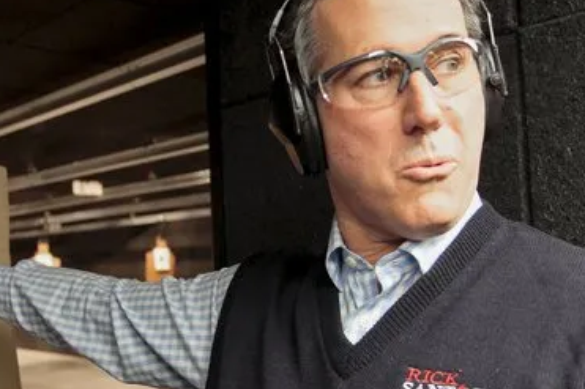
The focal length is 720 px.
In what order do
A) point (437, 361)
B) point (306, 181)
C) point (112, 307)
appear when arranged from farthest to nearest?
point (306, 181) → point (112, 307) → point (437, 361)

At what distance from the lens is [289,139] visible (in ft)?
2.74

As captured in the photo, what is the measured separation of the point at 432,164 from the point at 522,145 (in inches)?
15.1

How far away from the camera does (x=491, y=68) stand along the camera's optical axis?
798mm

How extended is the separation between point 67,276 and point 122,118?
3.66m

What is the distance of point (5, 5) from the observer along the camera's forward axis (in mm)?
2530

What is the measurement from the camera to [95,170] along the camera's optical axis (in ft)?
18.4

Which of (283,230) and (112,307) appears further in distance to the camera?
(283,230)

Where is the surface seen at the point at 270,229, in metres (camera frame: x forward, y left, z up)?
(1.34, 0.04, -0.06)

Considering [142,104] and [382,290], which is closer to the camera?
[382,290]

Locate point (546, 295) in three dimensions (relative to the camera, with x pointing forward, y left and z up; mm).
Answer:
(665, -224, -90)

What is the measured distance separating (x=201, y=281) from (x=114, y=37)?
2243 millimetres

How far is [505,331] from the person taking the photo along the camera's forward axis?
2.16 ft

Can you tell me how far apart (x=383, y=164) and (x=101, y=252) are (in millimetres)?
12325

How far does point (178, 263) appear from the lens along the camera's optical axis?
36.6ft

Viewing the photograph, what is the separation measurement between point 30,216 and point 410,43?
10.4 m

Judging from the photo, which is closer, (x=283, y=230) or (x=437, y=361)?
(x=437, y=361)

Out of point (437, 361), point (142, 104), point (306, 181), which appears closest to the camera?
point (437, 361)

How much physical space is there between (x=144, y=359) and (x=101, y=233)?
12.0 meters

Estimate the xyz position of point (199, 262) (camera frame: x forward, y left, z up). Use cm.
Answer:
(1095, 143, -104)

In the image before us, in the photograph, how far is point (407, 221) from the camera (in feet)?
2.36

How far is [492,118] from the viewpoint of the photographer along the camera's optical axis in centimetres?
84

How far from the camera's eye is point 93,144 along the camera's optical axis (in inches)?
210
